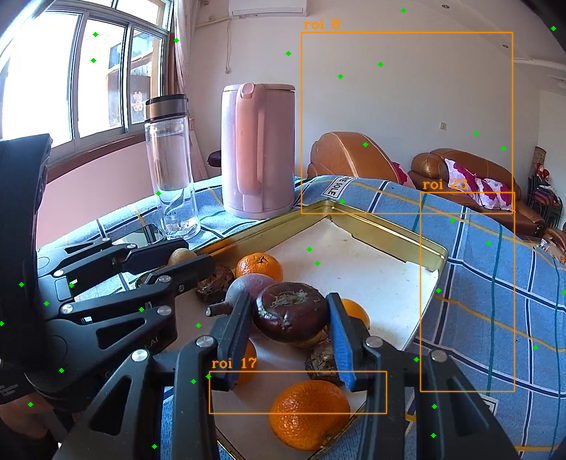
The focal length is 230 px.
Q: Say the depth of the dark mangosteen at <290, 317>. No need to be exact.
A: 0.09 metres
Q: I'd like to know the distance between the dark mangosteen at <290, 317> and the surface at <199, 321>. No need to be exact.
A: 0.12 metres
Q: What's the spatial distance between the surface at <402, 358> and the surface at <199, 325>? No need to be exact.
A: 0.17 metres
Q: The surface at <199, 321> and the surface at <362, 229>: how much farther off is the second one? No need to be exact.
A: 0.12 metres
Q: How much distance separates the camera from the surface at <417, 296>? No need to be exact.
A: 0.21 metres
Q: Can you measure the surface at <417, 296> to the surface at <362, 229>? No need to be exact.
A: 0.12 metres
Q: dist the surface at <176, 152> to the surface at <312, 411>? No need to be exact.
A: 0.31 metres
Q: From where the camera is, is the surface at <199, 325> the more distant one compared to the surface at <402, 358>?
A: Yes
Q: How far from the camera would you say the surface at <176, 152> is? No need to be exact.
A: 0.27 metres
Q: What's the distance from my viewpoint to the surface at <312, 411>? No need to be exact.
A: 0.08 metres
